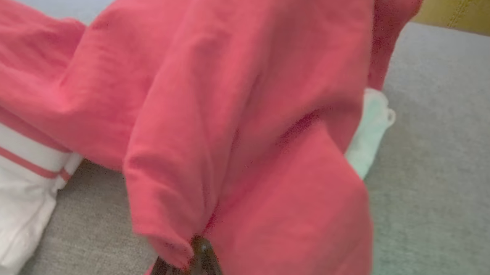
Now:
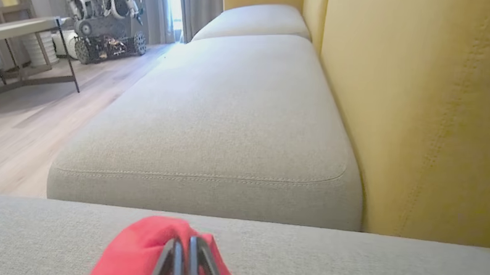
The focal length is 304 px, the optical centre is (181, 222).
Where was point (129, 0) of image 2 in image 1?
out of view
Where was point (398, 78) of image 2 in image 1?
out of view
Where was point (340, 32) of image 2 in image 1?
out of view
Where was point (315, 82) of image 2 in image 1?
out of view
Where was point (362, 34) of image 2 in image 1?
out of view
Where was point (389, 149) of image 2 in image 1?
out of view
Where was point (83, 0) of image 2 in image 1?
out of view
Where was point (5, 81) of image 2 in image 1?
out of view
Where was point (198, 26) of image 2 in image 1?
out of view
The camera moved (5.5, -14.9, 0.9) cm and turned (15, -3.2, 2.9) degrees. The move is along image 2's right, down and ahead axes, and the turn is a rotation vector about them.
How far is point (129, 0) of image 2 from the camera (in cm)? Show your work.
In image 1: out of view, so can't triangulate
Estimated depth: about 288.6 cm
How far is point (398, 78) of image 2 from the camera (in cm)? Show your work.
In image 1: out of view, so can't triangulate
Estimated depth: about 39.9 cm
